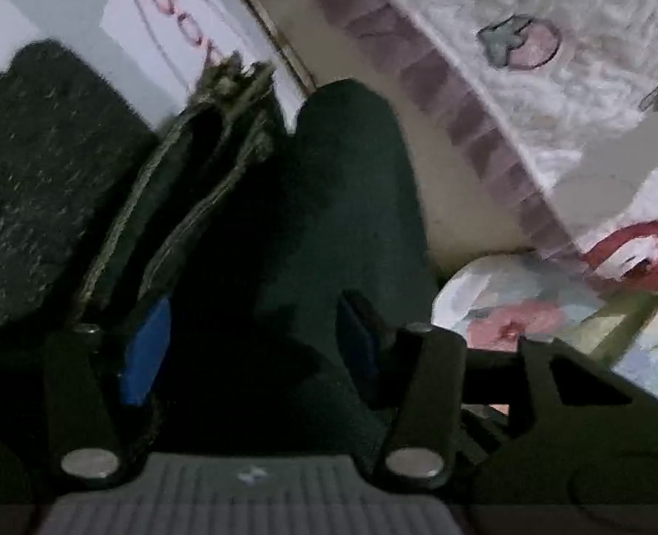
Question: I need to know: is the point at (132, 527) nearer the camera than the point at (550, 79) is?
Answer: Yes.

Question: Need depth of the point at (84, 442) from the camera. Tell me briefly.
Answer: 6.5 cm, roughly.

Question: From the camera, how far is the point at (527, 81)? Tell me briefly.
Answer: That's 38.7 cm.

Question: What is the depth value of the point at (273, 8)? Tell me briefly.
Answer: Looks like 35.1 cm.

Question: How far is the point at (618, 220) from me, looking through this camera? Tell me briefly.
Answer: The camera is 49.2 cm from the point at (618, 220).

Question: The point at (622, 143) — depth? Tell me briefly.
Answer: It's roughly 42.7 cm from the lens.

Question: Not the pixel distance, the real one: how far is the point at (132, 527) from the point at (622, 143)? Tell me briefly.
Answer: Around 48.5 cm, point to point.

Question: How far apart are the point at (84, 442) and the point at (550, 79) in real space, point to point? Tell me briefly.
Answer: About 41.2 cm apart.

